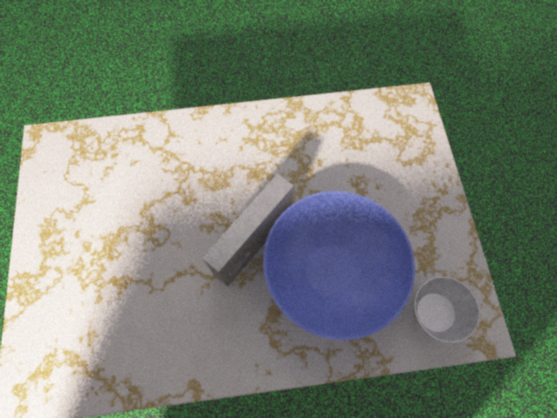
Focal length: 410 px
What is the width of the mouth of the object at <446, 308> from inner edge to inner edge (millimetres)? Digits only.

94

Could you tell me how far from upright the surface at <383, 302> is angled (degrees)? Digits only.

44

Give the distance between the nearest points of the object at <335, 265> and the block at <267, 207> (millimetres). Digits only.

5

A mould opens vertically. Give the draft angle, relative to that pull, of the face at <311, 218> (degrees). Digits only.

45

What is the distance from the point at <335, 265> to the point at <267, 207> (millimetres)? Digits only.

169

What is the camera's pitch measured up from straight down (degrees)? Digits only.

21

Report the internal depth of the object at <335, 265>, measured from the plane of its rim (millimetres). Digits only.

71

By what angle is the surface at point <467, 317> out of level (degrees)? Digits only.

68

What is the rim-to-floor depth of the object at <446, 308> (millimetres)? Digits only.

45

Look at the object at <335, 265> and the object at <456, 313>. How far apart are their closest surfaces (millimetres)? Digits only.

19

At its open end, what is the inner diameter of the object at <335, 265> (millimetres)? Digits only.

219

